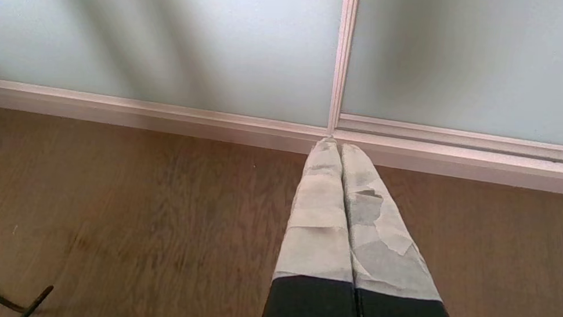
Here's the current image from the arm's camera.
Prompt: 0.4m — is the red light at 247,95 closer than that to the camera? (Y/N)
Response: Not visible

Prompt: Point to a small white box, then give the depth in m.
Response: Not visible

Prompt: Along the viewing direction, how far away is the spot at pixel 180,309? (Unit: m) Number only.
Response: 0.694

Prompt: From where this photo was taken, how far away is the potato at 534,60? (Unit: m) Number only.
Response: No potato in view

